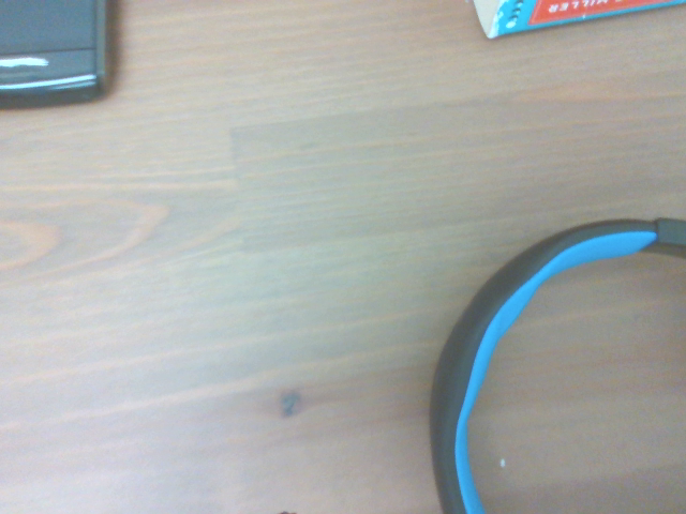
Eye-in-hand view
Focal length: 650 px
### Estimate the camera's range to the spot at (658,232). Round it.
23 centimeters

### Estimate the camera's range to the spot at (245,478). Round it.
23 centimeters

### Estimate the camera's range to the spot at (140,346). Round it.
24 centimeters

### Estimate the camera's range to the spot at (94,350). Round it.
24 centimeters

